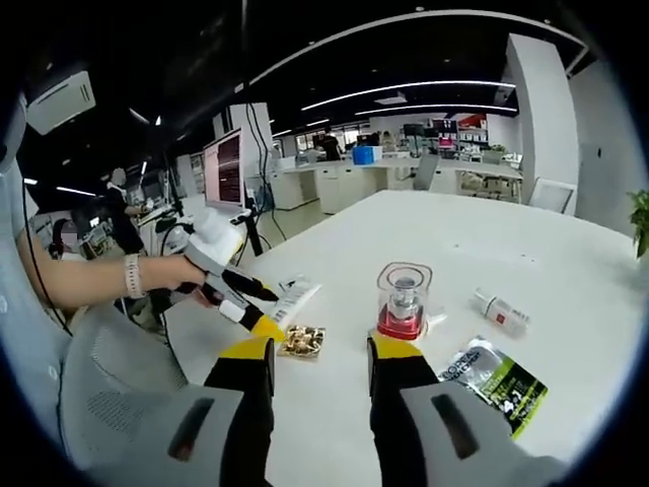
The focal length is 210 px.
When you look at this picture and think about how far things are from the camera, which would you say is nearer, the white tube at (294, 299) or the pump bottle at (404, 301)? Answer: pump bottle
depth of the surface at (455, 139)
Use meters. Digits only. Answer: 3.66
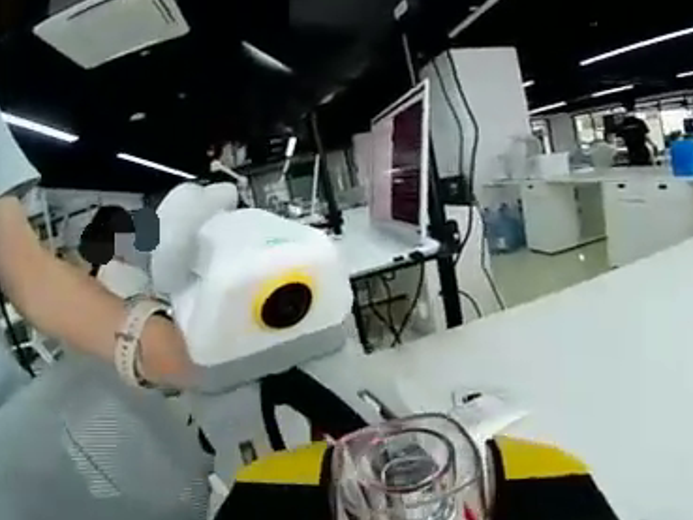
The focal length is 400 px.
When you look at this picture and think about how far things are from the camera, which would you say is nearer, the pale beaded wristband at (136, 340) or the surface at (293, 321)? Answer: surface at (293, 321)
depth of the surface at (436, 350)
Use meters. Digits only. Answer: 0.52
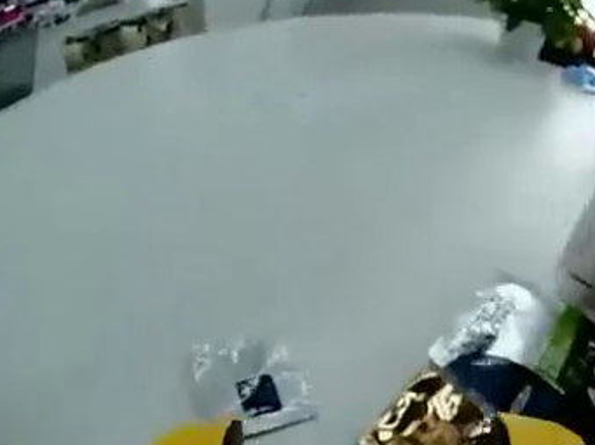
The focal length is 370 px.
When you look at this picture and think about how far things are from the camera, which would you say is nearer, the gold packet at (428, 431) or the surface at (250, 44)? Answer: gold packet at (428, 431)
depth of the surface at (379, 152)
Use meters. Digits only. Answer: 0.38
